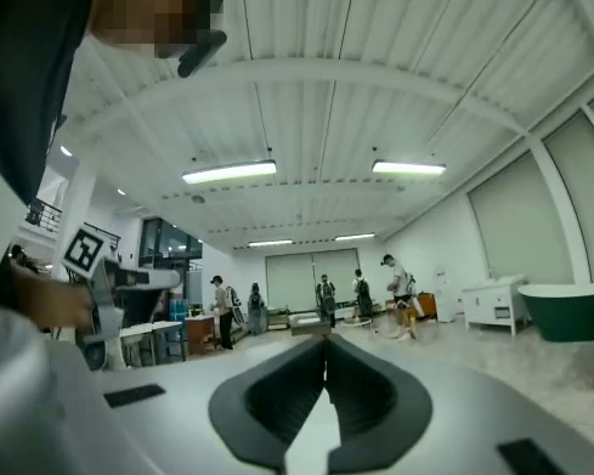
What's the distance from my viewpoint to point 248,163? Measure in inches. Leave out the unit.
80.9

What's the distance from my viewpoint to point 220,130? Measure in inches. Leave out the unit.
73.7

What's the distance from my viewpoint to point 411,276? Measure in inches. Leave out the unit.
108.7

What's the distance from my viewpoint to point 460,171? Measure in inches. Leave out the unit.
97.4

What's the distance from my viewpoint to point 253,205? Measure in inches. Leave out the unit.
143.3

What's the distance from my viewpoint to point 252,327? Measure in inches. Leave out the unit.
203.1

